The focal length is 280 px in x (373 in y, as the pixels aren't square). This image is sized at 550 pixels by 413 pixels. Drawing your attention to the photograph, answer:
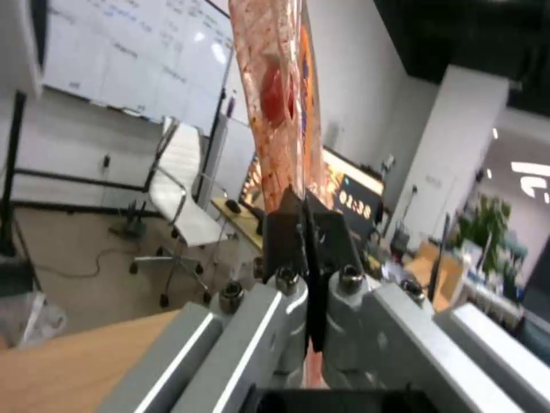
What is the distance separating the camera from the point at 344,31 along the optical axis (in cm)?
384.0

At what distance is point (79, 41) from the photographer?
1.97 meters

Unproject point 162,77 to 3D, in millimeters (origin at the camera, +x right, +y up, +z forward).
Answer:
(-1007, 895, 2501)

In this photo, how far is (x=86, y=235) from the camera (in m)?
2.34

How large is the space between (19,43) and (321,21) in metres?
3.17

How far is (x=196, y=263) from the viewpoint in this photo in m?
2.65

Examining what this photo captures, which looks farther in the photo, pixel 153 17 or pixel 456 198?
pixel 456 198

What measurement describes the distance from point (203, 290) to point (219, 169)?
121.1cm

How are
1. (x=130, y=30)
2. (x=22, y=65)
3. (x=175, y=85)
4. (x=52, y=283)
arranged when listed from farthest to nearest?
(x=175, y=85) > (x=130, y=30) > (x=52, y=283) > (x=22, y=65)

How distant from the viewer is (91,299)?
6.079 ft

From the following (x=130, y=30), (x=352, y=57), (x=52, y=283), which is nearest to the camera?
(x=52, y=283)

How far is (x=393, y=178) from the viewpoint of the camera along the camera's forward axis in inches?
213.41

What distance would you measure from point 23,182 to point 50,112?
1.491 feet

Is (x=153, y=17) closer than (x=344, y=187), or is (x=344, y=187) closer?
(x=344, y=187)

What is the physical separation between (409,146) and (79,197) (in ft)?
17.36

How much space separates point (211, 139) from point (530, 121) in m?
5.02

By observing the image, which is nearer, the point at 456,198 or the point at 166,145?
the point at 166,145

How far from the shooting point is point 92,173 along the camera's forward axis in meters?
2.52

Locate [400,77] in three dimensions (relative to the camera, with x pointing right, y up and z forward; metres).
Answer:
(2.503, 1.966, 5.492)

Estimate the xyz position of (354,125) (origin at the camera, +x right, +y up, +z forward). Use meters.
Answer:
(1.389, 1.096, 4.845)

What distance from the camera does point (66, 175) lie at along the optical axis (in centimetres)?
227.4

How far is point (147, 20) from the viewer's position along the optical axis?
223.2cm

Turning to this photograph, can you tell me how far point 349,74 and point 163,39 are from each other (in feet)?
9.38
